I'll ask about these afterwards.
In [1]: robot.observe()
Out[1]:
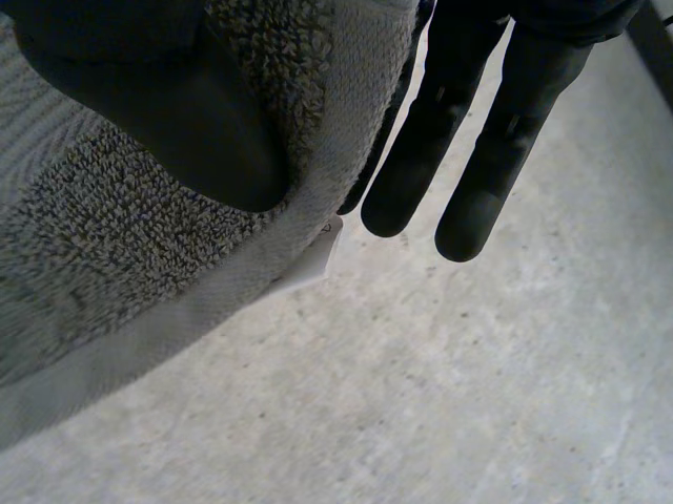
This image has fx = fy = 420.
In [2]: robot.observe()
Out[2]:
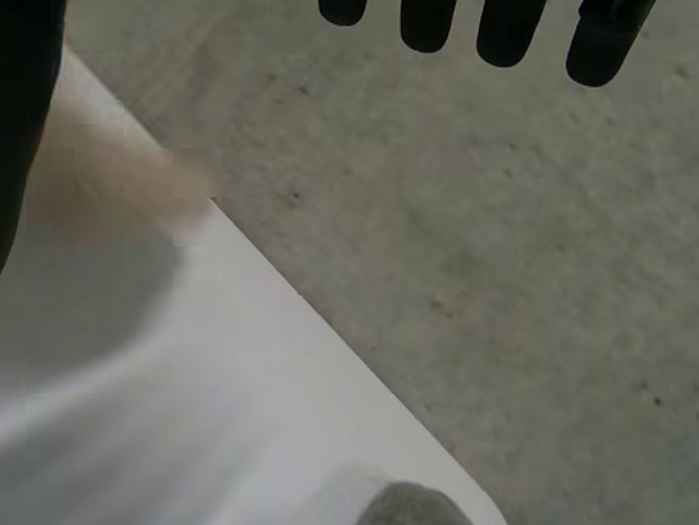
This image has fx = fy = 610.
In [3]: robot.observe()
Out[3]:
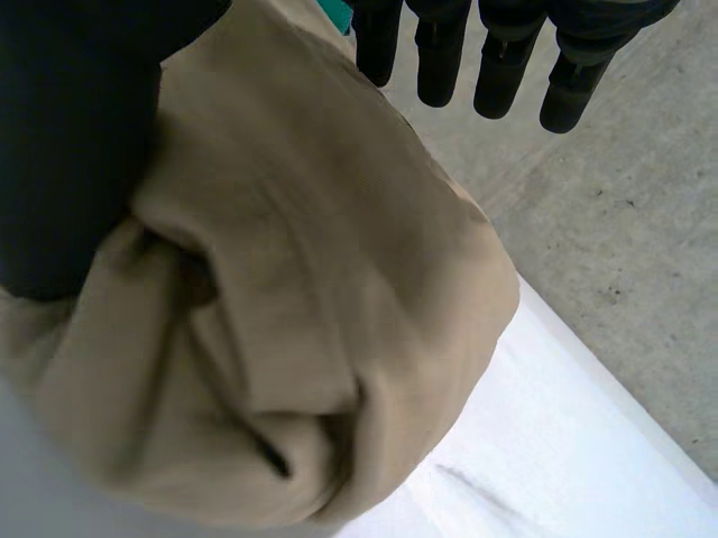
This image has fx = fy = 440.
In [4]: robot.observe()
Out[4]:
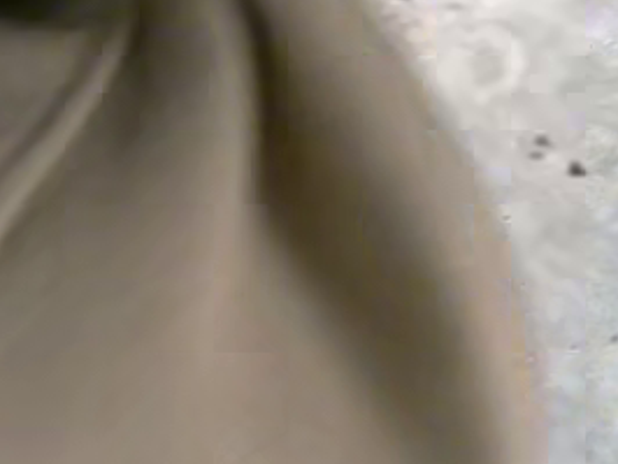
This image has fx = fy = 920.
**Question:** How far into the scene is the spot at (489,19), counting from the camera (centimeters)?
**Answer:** 50.1 cm

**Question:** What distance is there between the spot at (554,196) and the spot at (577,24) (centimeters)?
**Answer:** 9.3 cm

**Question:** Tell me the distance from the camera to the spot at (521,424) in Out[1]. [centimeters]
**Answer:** 72.2 cm

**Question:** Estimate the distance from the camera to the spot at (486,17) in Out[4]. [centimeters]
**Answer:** 50.1 cm

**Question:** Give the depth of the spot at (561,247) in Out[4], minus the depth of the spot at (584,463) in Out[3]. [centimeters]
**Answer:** 23.9 cm

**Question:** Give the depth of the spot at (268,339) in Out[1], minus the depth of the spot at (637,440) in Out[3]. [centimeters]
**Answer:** 16.2 cm

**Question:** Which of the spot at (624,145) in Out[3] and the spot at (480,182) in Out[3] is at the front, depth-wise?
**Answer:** The spot at (624,145) in Out[3]

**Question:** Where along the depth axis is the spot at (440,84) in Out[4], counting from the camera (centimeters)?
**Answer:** 50.3 cm

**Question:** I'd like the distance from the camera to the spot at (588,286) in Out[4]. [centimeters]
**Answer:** 49.1 cm

